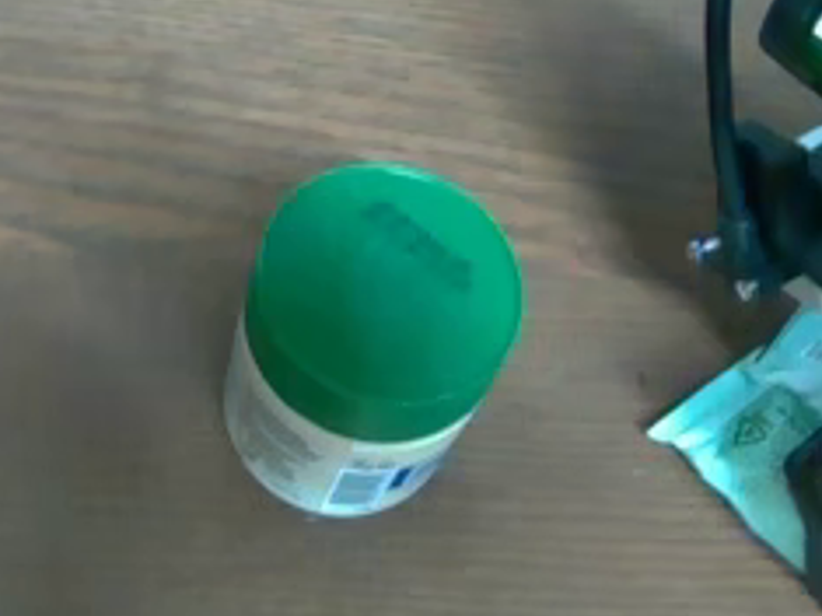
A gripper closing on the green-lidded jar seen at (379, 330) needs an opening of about 61 mm.
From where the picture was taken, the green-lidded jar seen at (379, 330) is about 265 mm away.
